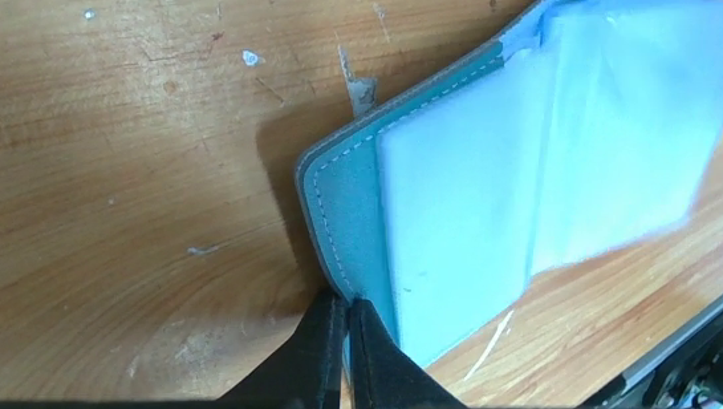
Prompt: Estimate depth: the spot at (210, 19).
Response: approx. 97 mm

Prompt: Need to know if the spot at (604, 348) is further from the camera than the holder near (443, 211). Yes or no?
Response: yes

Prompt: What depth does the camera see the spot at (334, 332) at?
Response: approx. 112 mm

